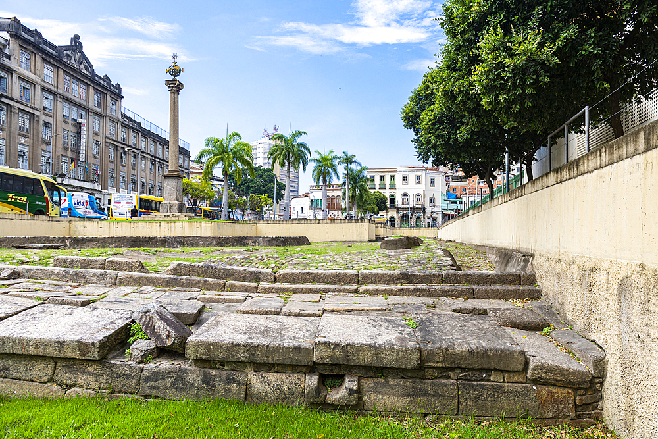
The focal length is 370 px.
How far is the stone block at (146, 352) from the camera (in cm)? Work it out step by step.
Opposite edges: (129, 351), (159, 351)
Real span ≈ 26.4 cm
Apparent span = 159 - 129 = 30 px
Depth = focal length · real span / apparent span = 370 · 26.4 / 30 = 325.6 cm
